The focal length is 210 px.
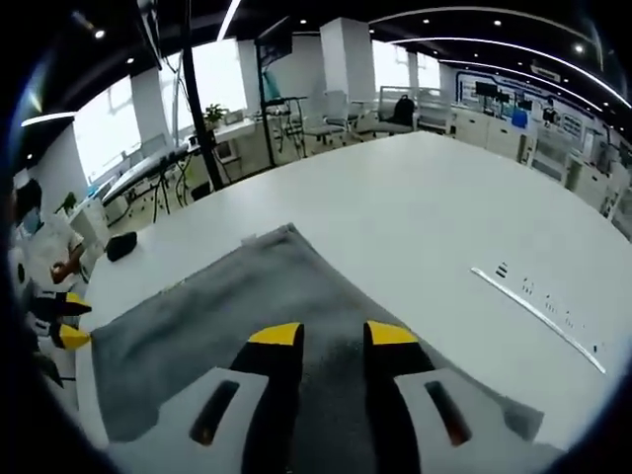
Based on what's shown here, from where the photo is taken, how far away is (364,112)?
2.892 meters

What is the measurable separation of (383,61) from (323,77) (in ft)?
5.121

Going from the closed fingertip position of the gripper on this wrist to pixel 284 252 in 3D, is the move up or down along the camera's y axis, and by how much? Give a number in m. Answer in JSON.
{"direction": "up", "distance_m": 0.030}

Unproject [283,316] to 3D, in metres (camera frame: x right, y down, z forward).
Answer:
(-0.038, 0.077, 0.171)

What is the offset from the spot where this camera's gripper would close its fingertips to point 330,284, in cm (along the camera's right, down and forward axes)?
(-0.8, -0.3, 6.8)

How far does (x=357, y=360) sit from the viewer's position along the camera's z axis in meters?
0.129

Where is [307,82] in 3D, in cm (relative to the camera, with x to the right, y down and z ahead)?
(-43.0, -338.0, 390.8)

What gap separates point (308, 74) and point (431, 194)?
4.988 m

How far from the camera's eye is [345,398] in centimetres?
10.7

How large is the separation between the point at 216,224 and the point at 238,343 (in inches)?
8.60

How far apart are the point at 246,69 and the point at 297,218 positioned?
475.5 cm

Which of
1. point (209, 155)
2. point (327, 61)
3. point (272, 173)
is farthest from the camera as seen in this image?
point (327, 61)

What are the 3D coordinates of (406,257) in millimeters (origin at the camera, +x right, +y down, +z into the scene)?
(87, 30, 215)

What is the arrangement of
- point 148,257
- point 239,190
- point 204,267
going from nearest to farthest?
point 204,267 < point 148,257 < point 239,190

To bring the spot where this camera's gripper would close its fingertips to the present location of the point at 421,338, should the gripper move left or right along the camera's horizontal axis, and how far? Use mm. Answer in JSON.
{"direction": "right", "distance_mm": 66}

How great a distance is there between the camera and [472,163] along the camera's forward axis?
429mm

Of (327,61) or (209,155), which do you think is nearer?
(209,155)

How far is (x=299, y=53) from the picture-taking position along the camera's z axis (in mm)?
3465

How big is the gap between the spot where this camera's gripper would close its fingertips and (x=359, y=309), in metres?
0.049

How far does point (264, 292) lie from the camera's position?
193 millimetres

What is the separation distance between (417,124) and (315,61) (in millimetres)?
3439

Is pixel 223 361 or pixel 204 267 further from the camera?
pixel 204 267

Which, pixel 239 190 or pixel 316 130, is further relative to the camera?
pixel 316 130

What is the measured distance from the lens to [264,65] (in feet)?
4.113

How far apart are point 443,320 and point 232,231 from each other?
0.290 metres

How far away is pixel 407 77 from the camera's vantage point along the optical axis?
4.178 metres

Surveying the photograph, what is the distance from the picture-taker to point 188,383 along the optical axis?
11.1 centimetres
